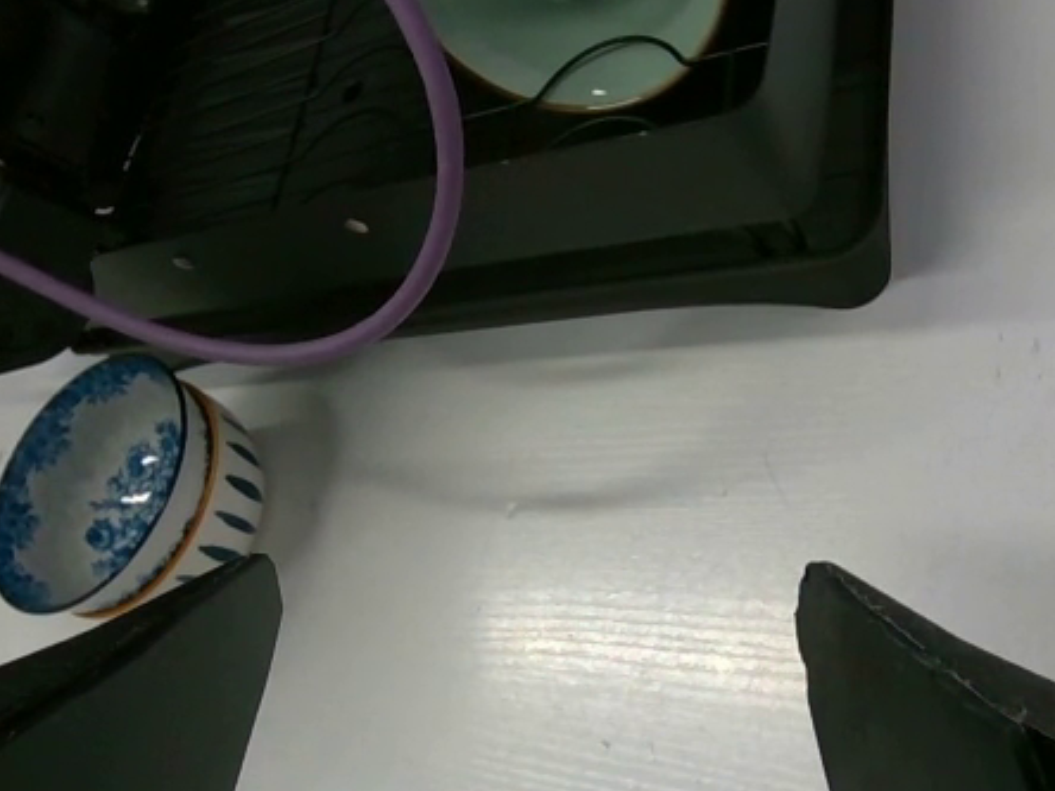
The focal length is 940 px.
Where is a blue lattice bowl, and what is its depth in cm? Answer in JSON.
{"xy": [105, 476], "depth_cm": 44.8}
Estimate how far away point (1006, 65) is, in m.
0.334
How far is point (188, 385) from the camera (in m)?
0.406
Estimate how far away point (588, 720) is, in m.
0.327
